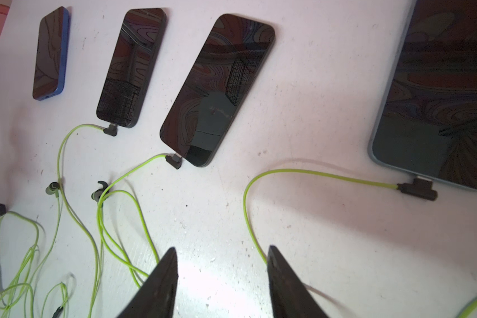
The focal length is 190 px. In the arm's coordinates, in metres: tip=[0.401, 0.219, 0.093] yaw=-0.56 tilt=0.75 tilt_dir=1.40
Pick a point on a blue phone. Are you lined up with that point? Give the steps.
Blue phone: pixel (52, 41)
Spot straight below the gripper: (254, 230)
Offset right in the image ≈ -0.339 m
Offset up in the image ≈ 0.267 m
Image right, in the arm's axes = (cos(yaw), sin(yaw)) = (cos(-0.56), sin(-0.56)) = (0.847, -0.531)
Image up, in the arm's axes = (-sin(yaw), cos(yaw)) = (0.531, 0.847)
Move = offset right × image right + offset up × image up = -0.339 × (0.847, -0.531) + 0.267 × (0.531, 0.847) = (-0.145, 0.406) m
New position = tip + move = (0.401, 0.219) + (-0.145, 0.406) = (0.256, 0.625) m
Distance to move = √((-0.145)² + 0.406²) = 0.431 m
Lined up (within 0.02 m)? 0.431 ≥ 0.02, so no
